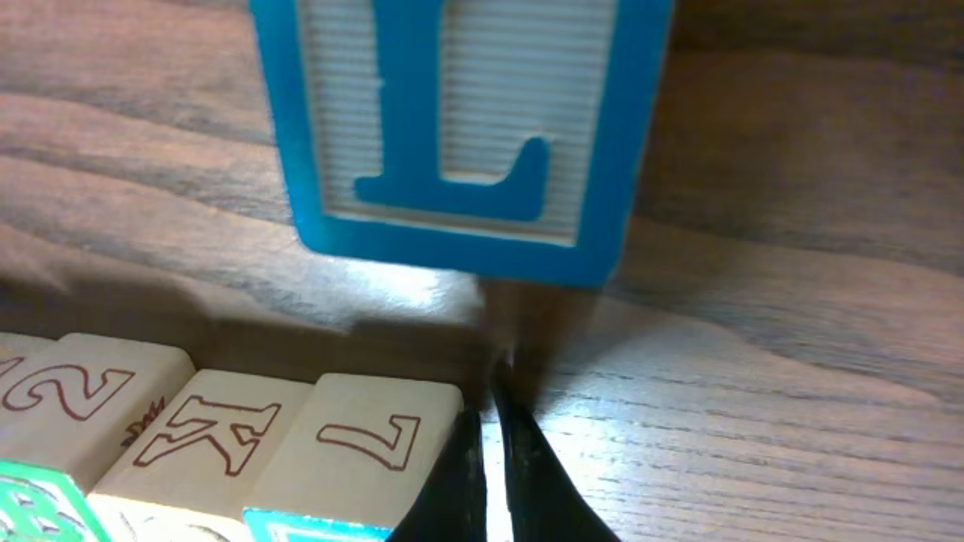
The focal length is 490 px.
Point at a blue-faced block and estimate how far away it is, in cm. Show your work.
Location: (460, 106)
Opposite edges: (277, 143), (642, 143)
Size in the image = 642 − 277 = 365 px
Real size ≈ 3.0 cm
Distance = focal length × real size ÷ size in the image = 490 × 3.0 ÷ 365 = 4.0 cm
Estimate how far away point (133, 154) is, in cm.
8.1
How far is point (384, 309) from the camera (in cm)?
8.9
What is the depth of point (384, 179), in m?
0.042
